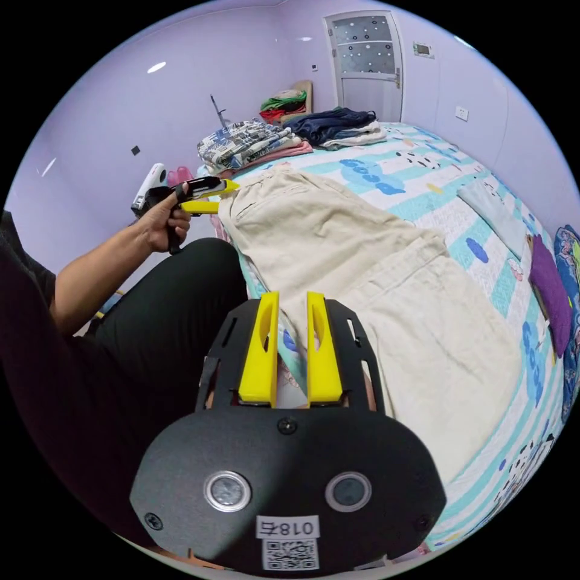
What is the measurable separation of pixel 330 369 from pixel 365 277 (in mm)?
166

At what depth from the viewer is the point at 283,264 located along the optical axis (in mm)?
226

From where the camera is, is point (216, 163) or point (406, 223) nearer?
point (406, 223)

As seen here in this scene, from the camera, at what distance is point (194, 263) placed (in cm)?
21.8

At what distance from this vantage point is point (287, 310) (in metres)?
0.20

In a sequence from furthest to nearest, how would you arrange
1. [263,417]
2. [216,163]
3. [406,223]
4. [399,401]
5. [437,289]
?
1. [216,163]
2. [406,223]
3. [437,289]
4. [399,401]
5. [263,417]

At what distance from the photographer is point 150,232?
0.20 metres

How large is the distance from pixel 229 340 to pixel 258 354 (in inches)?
0.68

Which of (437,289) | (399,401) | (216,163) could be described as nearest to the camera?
(399,401)

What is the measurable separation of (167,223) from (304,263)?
9.28 inches

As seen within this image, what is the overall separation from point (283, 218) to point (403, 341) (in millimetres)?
231

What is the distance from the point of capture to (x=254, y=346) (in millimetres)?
78

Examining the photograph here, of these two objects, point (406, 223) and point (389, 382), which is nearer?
point (389, 382)

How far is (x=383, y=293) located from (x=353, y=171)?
355 mm

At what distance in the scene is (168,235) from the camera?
0.756 feet

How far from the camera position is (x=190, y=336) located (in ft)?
0.63

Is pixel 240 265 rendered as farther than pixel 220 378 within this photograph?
Yes

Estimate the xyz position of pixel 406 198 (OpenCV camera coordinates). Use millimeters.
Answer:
(254, -210, 283)

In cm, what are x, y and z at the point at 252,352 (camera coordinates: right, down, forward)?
(-1.7, 2.6, 7.5)

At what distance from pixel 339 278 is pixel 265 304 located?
134 mm

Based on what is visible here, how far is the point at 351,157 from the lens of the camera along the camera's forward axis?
391 mm

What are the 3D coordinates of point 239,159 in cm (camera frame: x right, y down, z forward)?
(-13.7, -37.0, 36.4)

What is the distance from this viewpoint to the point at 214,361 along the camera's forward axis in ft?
0.23
